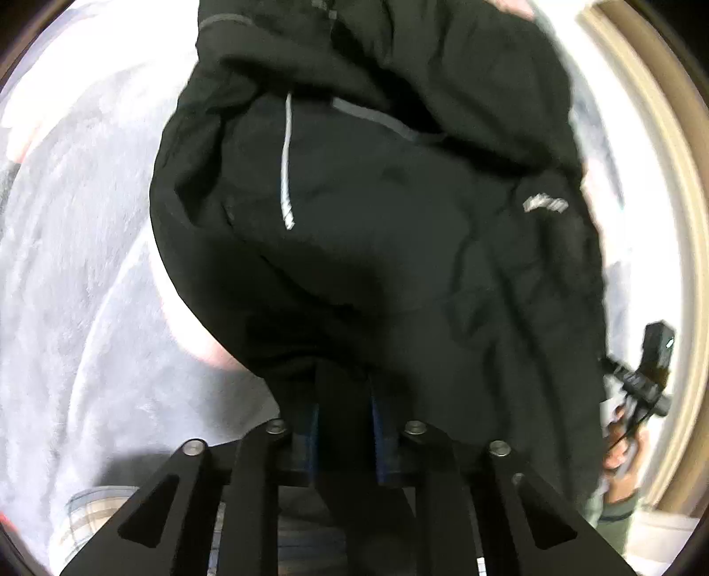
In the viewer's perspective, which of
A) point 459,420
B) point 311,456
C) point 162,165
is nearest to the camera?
point 311,456

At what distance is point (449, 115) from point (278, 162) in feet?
0.366

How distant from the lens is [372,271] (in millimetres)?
149

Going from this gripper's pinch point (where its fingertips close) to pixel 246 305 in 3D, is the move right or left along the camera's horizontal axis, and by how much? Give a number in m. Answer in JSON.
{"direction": "left", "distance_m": 0.047}

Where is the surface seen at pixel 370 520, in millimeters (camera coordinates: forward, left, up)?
(85, -9, -90)

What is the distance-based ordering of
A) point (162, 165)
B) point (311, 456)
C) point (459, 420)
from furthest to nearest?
point (459, 420), point (162, 165), point (311, 456)

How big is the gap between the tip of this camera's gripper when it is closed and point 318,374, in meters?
0.017

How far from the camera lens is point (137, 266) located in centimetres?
11.2

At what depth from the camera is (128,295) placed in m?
0.110

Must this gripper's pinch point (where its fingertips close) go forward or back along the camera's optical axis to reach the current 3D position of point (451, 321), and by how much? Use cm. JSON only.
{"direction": "forward", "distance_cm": 3.7}

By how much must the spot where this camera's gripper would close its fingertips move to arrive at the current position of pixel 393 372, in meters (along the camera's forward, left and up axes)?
(0.017, -0.025, -0.005)

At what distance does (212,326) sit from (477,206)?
19.8cm

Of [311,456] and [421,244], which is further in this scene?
[421,244]

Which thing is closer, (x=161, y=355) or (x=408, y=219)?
(x=161, y=355)

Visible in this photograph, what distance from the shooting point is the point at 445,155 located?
0.583 feet

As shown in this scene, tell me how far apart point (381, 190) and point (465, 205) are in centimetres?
7.3

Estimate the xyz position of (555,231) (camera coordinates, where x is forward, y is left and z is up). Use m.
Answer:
(0.219, -0.216, 0.074)

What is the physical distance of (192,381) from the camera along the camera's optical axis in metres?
0.124

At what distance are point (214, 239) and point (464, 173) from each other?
0.183 m

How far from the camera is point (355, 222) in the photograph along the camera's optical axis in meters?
0.147

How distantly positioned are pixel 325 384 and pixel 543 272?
0.212 meters

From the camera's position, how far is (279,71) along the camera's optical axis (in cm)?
11.3

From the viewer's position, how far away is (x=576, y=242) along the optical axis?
22.6cm

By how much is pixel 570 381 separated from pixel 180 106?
0.323 m

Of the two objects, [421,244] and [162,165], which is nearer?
[162,165]

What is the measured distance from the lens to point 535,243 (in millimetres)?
206

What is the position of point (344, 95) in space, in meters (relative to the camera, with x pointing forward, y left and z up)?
(0.140, 0.004, 0.133)
